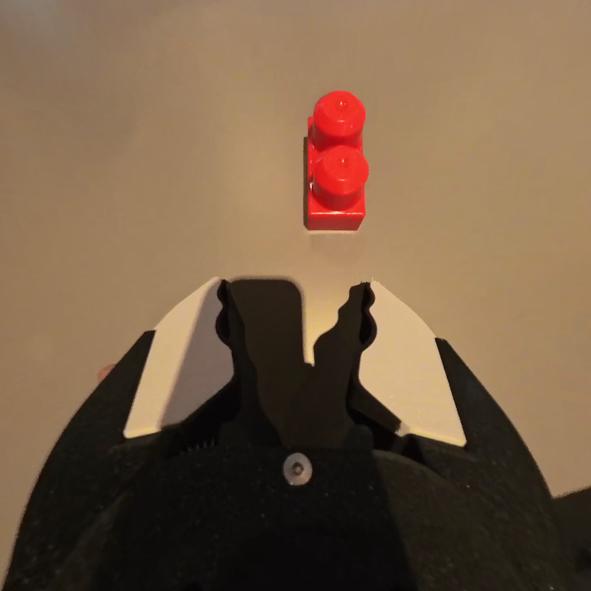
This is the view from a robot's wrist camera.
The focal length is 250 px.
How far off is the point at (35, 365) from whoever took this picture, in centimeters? Maybe 14.0 cm.
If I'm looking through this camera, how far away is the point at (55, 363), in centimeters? Around 14.0 cm.
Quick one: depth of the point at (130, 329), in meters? The point at (130, 329) sits about 0.144 m away.
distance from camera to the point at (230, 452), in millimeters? I'd say 53 mm.
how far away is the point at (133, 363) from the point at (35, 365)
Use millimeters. About 118 mm, straight-line.
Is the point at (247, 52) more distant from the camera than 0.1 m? yes
